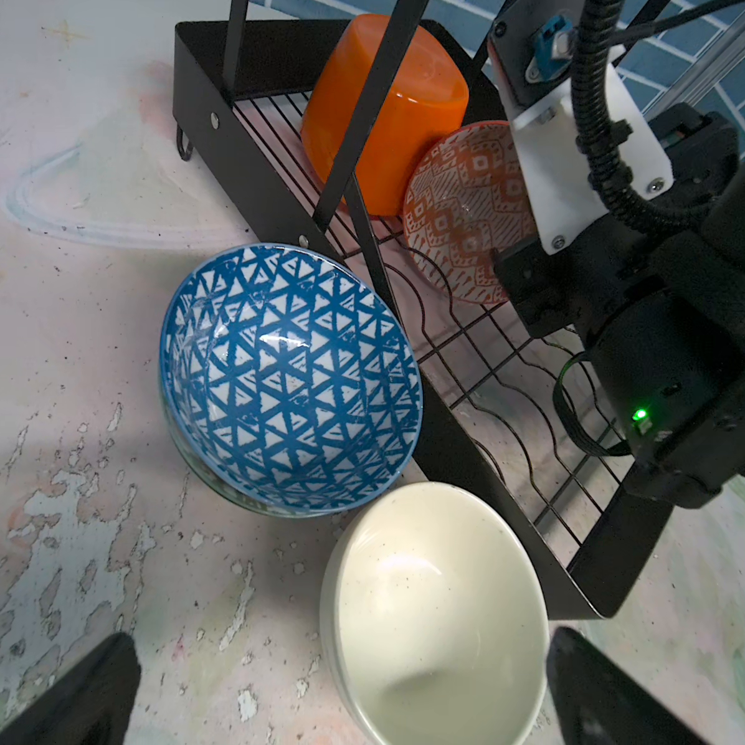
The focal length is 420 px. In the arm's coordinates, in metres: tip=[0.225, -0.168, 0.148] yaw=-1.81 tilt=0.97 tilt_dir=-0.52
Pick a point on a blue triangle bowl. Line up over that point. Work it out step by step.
Blue triangle bowl: at (286, 379)
Spot straight below the gripper: (226, 635)
Gap right in the picture: about 0.011 m
Gap up in the picture: about 0.115 m
Picture right, in the arm's axes = (cos(yaw), sin(yaw)) = (cos(-1.81), sin(-1.81)) = (-0.237, -0.972)
Picture up, in the arm's axes = (-sin(yaw), cos(yaw)) = (0.972, -0.237)
Move = gap right * picture right + gap up * picture up = 0.011 * (-0.237, -0.972) + 0.115 * (0.972, -0.237) = (0.109, -0.038) m
New position = tip + move = (0.225, -0.168) + (0.109, -0.038) = (0.334, -0.206) m
Distance to move = sqrt(0.109^2 + (-0.038)^2) = 0.115 m
Lined up before moving (within 0.02 m)? 0.115 >= 0.02, so no
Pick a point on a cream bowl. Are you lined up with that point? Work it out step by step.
Cream bowl: at (435, 599)
Spot straight below the gripper: (226, 635)
Gap right in the picture: about 0.110 m
Gap up in the picture: about 0.014 m
Picture right, in the arm's axes = (cos(yaw), sin(yaw)) = (cos(-1.81), sin(-1.81)) = (-0.237, -0.972)
Picture up, in the arm's axes = (-sin(yaw), cos(yaw)) = (0.972, -0.237)
Move = gap right * picture right + gap up * picture up = 0.110 * (-0.237, -0.972) + 0.014 * (0.972, -0.237) = (-0.012, -0.110) m
New position = tip + move = (0.225, -0.168) + (-0.012, -0.110) = (0.213, -0.278) m
Distance to move = sqrt((-0.012)^2 + (-0.110)^2) = 0.111 m
Lined up (within 0.02 m)? 0.111 >= 0.02, so no
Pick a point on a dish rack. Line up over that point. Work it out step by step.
Dish rack: at (267, 185)
Spot straight below the gripper: (226, 635)
Gap right in the picture: about -0.011 m (measured in the arm's xy plane; from this camera angle, the point appears right of the landing spot)
Gap up in the picture: about 0.227 m
Picture right, in the arm's axes = (cos(yaw), sin(yaw)) = (cos(-1.81), sin(-1.81)) = (-0.237, -0.972)
Picture up, in the arm's axes = (-sin(yaw), cos(yaw)) = (0.972, -0.237)
Move = gap right * picture right + gap up * picture up = -0.011 * (-0.237, -0.972) + 0.227 * (0.972, -0.237) = (0.223, -0.043) m
New position = tip + move = (0.225, -0.168) + (0.223, -0.043) = (0.448, -0.211) m
Distance to move = sqrt(0.223^2 + (-0.043)^2) = 0.227 m
Lined up before moving (within 0.02 m)? 0.227 >= 0.02, so no
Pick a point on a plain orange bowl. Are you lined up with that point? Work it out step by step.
Plain orange bowl: at (423, 129)
Spot straight below the gripper: (226, 635)
Gap right in the picture: about 0.079 m
Gap up in the picture: about 0.272 m
Picture right, in the arm's axes = (cos(yaw), sin(yaw)) = (cos(-1.81), sin(-1.81)) = (-0.237, -0.972)
Picture up, in the arm's axes = (-sin(yaw), cos(yaw)) = (0.972, -0.237)
Move = gap right * picture right + gap up * picture up = 0.079 * (-0.237, -0.972) + 0.272 * (0.972, -0.237) = (0.246, -0.141) m
New position = tip + move = (0.225, -0.168) + (0.246, -0.141) = (0.471, -0.309) m
Distance to move = sqrt(0.246^2 + (-0.141)^2) = 0.284 m
Lined up (within 0.02 m)? 0.284 >= 0.02, so no
